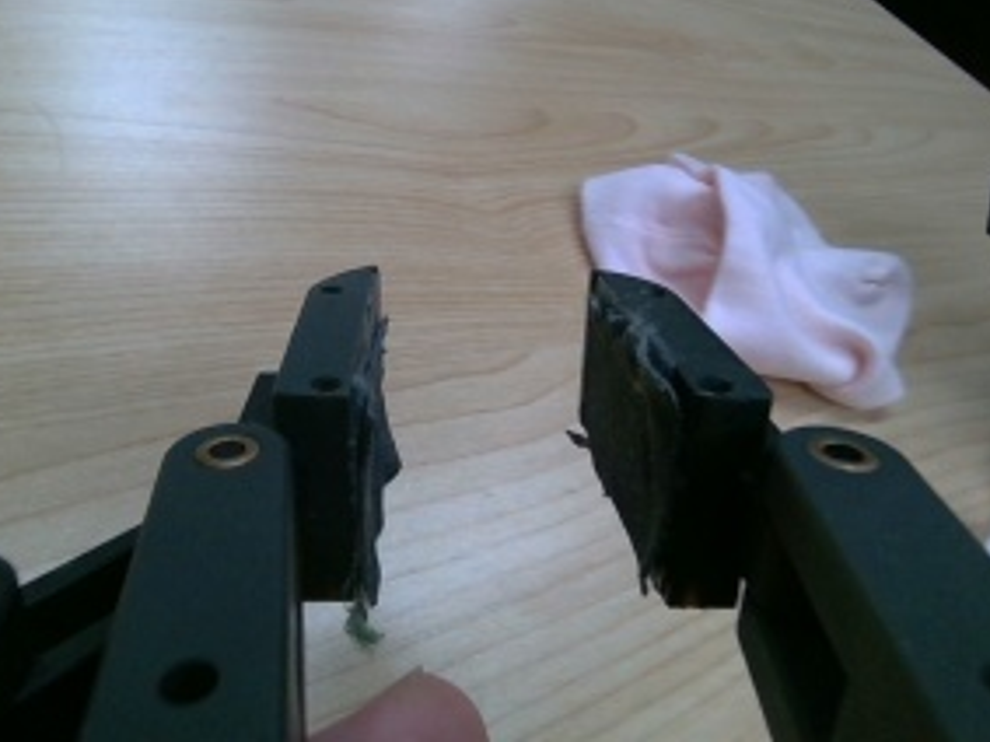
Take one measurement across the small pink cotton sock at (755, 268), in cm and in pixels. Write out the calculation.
True size ≈ 9.8 cm
Edge pixels: (611, 176), (894, 357)
Size in the image = √((894 − 611)² + (357 − 176)²) = 336 px
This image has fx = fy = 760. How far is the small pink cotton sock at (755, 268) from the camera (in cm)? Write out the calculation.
Distance from the camera = focal length × true size ÷ size in the image = 760 × 9.8 ÷ 336 = 22.2 cm
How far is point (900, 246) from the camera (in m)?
0.298
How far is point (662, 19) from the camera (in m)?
0.372
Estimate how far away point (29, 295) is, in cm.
14.4
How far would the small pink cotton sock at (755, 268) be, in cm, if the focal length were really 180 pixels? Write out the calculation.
Distance from the camera = focal length × true size ÷ size in the image = 180 × 9.8 ÷ 336 = 5.3 cm
